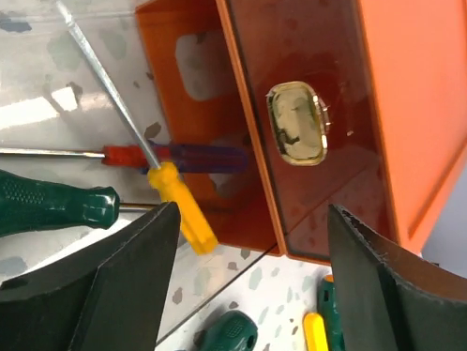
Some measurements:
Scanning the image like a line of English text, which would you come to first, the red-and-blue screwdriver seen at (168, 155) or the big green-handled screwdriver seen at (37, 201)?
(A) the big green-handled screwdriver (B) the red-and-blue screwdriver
A
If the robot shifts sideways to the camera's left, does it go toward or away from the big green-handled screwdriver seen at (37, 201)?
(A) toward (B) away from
A
